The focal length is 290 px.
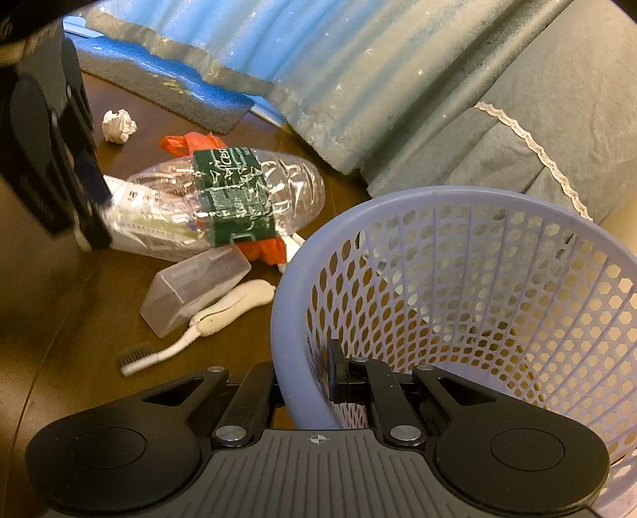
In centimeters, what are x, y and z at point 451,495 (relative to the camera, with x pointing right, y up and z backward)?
(2.9, -3.4, -4.7)

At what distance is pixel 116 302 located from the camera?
0.783 ft

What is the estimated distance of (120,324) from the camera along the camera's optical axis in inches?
9.03

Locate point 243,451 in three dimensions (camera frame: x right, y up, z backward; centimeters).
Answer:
(-1.1, -2.9, -6.3)

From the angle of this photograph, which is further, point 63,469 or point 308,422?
point 308,422

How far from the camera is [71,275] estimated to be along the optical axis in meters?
0.224

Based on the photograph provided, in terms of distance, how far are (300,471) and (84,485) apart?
4.4 centimetres

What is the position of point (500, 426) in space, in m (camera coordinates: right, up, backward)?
(0.050, -0.028, -0.063)

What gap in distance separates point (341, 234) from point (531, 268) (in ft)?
0.573

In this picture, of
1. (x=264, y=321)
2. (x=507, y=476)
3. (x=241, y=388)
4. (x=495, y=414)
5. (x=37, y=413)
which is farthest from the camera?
(x=264, y=321)

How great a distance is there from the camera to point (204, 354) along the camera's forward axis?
0.858 ft

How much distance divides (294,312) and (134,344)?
0.166 m

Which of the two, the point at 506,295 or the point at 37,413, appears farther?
the point at 506,295

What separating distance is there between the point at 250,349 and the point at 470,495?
0.854 ft

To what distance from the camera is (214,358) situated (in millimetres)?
265

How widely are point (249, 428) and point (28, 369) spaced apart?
7.50 inches

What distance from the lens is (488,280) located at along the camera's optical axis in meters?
0.221

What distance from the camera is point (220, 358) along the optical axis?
0.269 m

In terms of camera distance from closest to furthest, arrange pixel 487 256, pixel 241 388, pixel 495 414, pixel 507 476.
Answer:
pixel 507 476, pixel 495 414, pixel 241 388, pixel 487 256

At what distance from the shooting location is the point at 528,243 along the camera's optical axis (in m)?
0.198

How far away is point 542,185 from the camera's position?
39.0cm

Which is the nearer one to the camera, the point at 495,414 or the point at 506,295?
the point at 495,414

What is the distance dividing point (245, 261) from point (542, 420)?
27.4 centimetres
